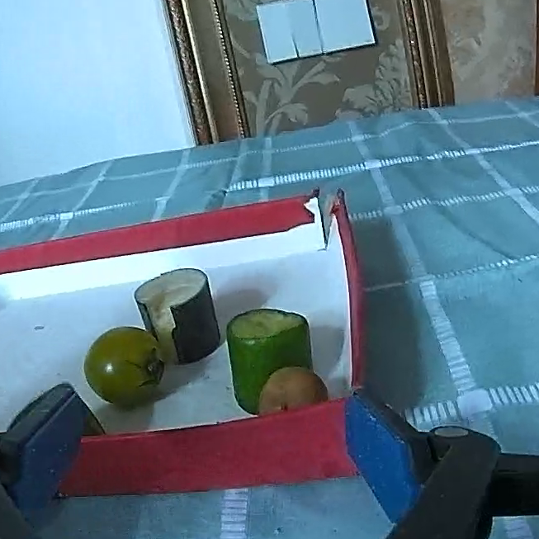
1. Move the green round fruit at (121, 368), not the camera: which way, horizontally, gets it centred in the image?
Right.
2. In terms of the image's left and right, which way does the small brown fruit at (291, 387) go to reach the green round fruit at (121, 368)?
Left.
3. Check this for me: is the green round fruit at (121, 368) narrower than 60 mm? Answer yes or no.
Yes.
